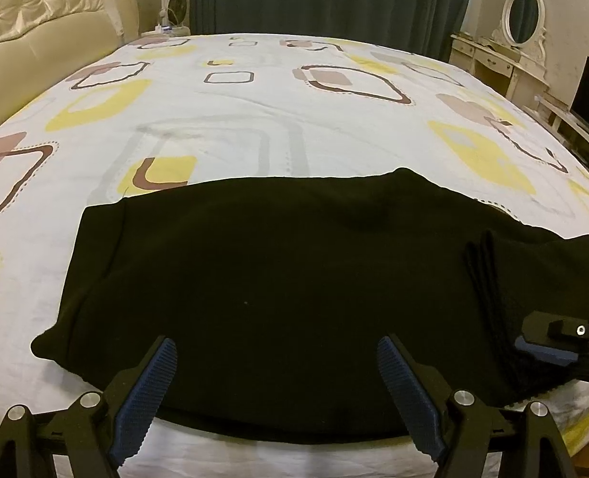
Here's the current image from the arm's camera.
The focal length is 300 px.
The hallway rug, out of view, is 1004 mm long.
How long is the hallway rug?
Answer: 1004 mm
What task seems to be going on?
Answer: Probably folding or spreading dark fabric.
Range to the bed seen at [226, 99]?
Answer: It's about 46.5 cm away.
Along the viewing direction, how far away is the spot at [399, 469]?
Answer: Roughly 12.3 cm from the viewpoint.
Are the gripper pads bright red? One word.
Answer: Blue-grey
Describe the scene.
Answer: A piece of dark cloth lies partly folded on a bed with a patterned sheet of white, yellow and brown shapes. Black gripper fingers with blue-grey pads reach in from the bottom and right edges. Behind are a dark curtain, a cream padded headboard on the left and a pale dressing table with a mirror on the right.
